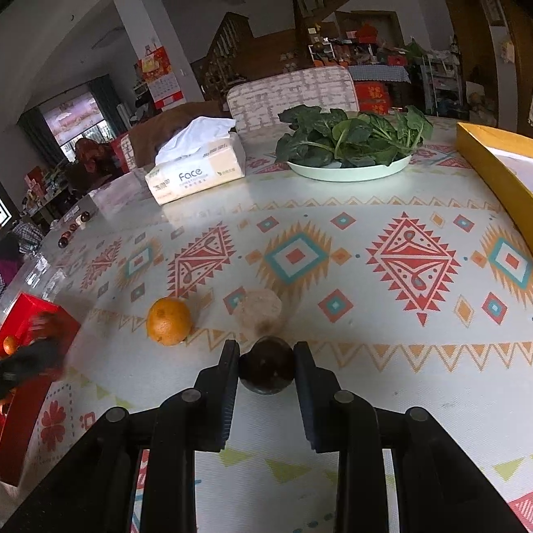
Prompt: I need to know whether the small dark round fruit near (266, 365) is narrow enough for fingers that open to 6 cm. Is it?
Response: yep

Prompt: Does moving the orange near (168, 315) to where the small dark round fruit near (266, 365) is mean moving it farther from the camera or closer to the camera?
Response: closer

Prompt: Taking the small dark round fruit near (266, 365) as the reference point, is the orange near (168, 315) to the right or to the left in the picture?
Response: left

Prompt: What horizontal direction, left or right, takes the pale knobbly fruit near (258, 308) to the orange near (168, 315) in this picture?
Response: left

